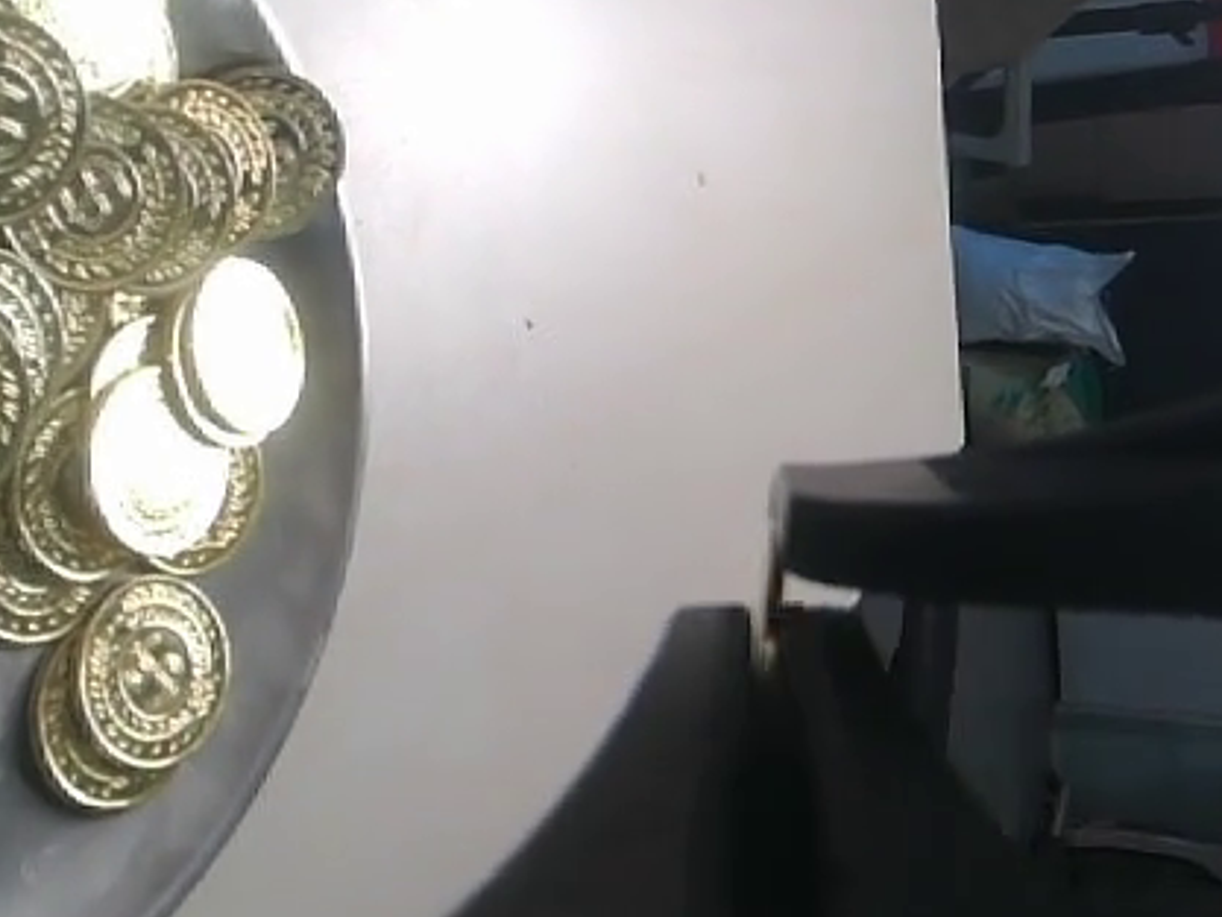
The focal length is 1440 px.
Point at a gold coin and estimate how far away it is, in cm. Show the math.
Pixel: (153, 646)
Endpoints: (152, 578), (152, 769)
Size in pixels = 769 - 578 = 191 px
True size: about 3.5 cm
Depth = focal length * true size / size in pixels = 1440 * 3.5 / 191 = 26.4 cm
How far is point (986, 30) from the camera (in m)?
1.465
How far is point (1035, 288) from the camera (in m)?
3.685
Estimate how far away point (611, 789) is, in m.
0.086
